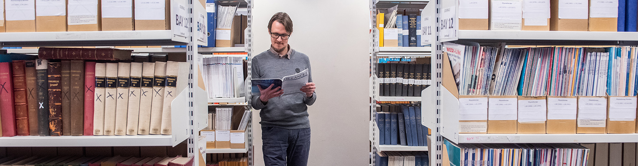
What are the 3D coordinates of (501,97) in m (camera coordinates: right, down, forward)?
(0.64, 0.05, 1.08)

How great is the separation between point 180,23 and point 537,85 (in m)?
1.28

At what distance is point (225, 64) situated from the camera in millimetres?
2105

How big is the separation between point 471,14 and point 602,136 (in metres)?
0.65

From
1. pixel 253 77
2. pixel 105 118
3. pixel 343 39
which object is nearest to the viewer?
pixel 105 118

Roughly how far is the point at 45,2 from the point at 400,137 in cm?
203

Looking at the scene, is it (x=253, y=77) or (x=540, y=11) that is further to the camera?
(x=253, y=77)

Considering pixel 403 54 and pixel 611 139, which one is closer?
pixel 611 139

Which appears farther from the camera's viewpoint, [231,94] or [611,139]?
[231,94]

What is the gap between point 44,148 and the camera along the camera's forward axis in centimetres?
127

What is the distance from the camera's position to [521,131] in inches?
43.4

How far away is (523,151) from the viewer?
1135 mm

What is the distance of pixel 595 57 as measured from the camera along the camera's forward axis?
1132 millimetres

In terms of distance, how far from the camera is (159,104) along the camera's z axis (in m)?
1.03

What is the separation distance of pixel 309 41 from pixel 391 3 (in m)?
1.02

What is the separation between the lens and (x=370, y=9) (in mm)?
2232

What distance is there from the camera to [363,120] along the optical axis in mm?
3105

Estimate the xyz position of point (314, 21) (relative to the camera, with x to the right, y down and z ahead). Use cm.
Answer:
(-5, -60, 303)

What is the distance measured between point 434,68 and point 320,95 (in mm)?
1965

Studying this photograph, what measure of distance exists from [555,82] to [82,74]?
167 cm

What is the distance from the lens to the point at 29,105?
1037 millimetres

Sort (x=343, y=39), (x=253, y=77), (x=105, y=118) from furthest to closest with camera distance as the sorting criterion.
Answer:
(x=343, y=39) → (x=253, y=77) → (x=105, y=118)

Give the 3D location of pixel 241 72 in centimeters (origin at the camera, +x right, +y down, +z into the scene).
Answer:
(-54, -7, 213)
